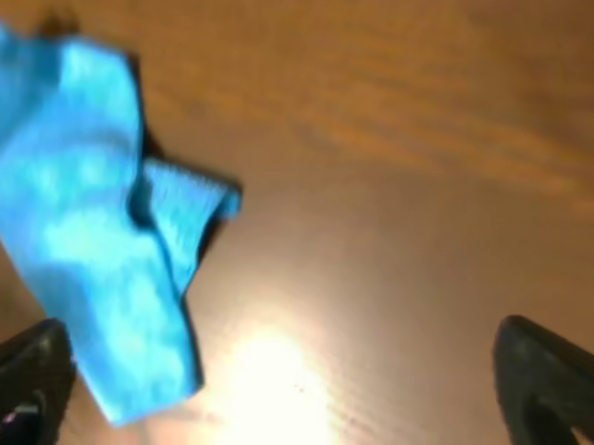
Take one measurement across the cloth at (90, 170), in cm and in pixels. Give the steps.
Physical size ≈ 25.5 cm
Endpoints: (3, 26), (190, 336)
Size in the image = √((190 − 3)² + (336 − 26)²) = 362 px
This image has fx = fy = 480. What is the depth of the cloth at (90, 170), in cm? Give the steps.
Depth = focal length × physical size / size in the image = 480 × 25.5 / 362 = 33.8 cm
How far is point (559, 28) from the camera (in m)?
0.254
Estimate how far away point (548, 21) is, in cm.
25.6
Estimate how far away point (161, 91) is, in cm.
34.6
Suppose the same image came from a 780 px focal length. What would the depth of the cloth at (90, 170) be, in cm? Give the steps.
Depth = focal length × physical size / size in the image = 780 × 25.5 / 362 = 54.9 cm
